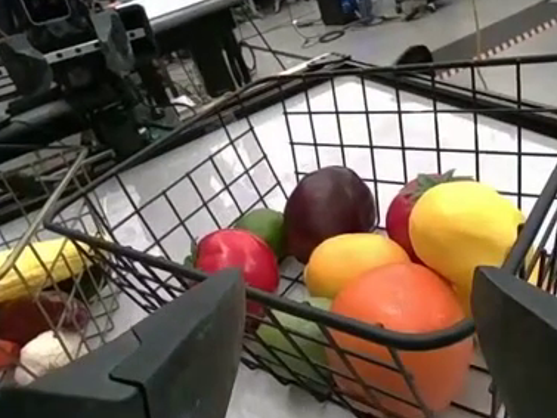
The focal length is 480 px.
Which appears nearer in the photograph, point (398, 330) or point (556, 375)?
point (556, 375)

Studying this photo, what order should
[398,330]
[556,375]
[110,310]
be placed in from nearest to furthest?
[556,375] < [398,330] < [110,310]

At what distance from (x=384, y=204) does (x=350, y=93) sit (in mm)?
352

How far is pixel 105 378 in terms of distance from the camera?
6.2 cm

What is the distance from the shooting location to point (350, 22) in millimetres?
5072

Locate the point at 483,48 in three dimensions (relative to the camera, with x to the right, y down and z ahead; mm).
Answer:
(1548, -1213, 3493)

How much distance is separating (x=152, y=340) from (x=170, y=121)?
31.65 inches

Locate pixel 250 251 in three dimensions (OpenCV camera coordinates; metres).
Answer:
(-0.018, 0.029, 0.326)

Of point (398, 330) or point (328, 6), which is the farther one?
point (328, 6)

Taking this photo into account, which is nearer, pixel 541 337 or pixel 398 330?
pixel 541 337

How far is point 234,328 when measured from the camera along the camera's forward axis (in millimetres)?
96

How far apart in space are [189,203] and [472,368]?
0.399 metres

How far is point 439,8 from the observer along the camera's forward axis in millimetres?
4817

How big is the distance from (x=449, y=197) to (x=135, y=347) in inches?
7.92

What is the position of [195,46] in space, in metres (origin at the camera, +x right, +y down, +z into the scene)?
(-0.206, -0.409, 1.220)

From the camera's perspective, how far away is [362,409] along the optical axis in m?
0.262

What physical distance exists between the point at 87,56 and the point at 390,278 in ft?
1.501

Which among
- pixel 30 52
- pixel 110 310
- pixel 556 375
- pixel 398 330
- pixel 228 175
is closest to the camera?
pixel 556 375

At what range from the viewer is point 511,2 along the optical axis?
14.589ft

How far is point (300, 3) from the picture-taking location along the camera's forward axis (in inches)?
217.85

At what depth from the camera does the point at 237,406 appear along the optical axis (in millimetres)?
299

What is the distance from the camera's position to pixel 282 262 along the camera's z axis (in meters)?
0.407

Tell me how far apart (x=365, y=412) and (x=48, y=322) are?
255 mm
